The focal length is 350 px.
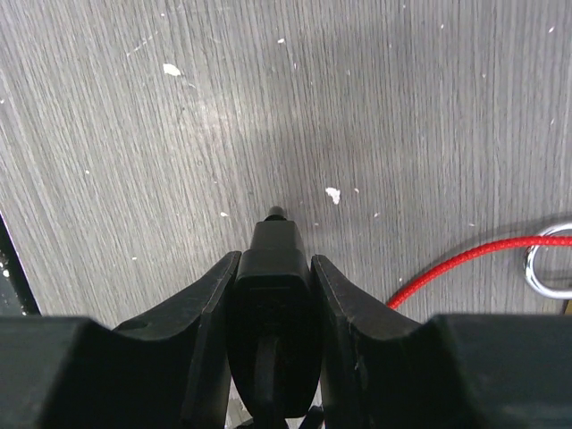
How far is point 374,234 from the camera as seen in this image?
20.2cm

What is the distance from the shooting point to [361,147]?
0.613ft

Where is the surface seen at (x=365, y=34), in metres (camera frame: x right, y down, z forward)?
(0.041, -0.090, 0.170)

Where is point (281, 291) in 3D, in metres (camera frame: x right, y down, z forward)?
(0.000, 0.021, 0.098)

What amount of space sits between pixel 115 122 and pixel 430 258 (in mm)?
192

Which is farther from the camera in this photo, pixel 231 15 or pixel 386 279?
pixel 386 279

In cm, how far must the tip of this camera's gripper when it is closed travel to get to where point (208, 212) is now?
6.6

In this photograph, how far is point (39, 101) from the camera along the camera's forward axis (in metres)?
0.180

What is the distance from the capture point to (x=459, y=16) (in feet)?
0.548

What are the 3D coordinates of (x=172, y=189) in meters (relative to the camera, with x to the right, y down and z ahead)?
(-0.060, -0.016, 0.194)

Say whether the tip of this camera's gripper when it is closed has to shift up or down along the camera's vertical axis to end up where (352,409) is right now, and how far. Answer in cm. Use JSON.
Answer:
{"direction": "down", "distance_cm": 2.1}

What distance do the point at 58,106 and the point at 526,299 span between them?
0.291m

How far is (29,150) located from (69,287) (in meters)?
0.083

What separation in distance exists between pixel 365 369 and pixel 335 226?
0.476 feet

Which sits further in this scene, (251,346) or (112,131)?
(112,131)

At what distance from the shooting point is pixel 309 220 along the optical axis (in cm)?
20.0

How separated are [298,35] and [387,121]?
0.062 m

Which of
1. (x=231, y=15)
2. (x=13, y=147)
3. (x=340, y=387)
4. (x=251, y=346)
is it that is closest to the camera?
(x=340, y=387)

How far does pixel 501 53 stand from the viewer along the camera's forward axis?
0.172 metres

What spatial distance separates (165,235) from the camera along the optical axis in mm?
203

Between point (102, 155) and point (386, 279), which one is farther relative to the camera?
point (386, 279)

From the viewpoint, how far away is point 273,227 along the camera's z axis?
5.34 inches

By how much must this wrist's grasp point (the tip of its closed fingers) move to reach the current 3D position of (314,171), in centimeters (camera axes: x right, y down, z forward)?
(2.0, -4.3, 4.1)

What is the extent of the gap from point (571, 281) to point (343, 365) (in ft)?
0.697

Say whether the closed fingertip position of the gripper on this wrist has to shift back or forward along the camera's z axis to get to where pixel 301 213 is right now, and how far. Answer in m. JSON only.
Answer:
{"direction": "forward", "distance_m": 0.049}

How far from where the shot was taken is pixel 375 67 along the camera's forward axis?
0.174 meters

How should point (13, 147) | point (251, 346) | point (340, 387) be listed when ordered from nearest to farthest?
point (340, 387), point (251, 346), point (13, 147)
